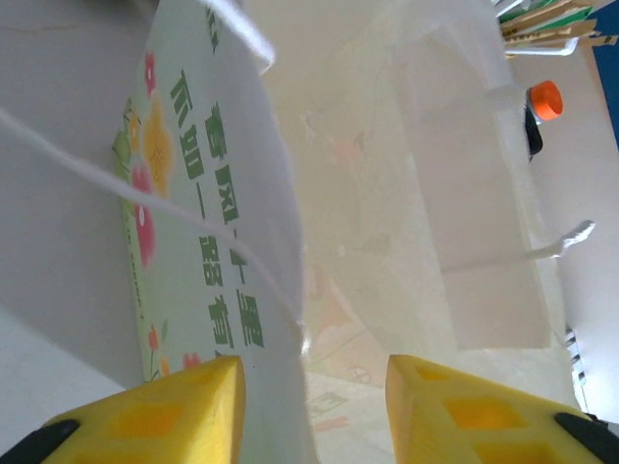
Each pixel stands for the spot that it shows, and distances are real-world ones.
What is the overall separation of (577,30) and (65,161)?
51.2cm

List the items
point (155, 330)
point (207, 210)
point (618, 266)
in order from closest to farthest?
point (207, 210)
point (155, 330)
point (618, 266)

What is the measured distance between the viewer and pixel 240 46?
0.106 meters

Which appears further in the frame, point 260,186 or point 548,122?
point 548,122

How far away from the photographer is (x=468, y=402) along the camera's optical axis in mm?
70

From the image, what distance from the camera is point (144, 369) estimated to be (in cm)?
30.4

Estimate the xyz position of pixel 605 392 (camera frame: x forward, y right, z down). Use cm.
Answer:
(66.1, 48.9, 26.5)

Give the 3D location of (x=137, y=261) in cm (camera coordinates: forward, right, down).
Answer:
(28.4, -12.3, 2.1)

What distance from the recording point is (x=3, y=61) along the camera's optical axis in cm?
29.1

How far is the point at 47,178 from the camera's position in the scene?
0.295 m

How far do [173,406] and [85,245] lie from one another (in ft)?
0.905

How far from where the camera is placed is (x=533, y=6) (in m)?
0.444

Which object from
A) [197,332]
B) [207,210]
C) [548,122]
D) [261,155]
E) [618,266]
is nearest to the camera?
[261,155]

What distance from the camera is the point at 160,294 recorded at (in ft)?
0.747

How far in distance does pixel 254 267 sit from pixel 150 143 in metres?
0.135

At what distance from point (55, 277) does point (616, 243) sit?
74.0 centimetres

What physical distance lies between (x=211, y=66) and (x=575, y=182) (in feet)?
2.322

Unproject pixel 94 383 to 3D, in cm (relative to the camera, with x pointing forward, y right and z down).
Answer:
(29.1, -15.7, 11.1)

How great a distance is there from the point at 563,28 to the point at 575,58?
0.266 metres

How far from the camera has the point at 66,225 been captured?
29.8 cm

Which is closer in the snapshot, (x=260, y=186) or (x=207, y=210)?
(x=260, y=186)

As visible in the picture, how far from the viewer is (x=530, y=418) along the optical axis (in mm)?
63
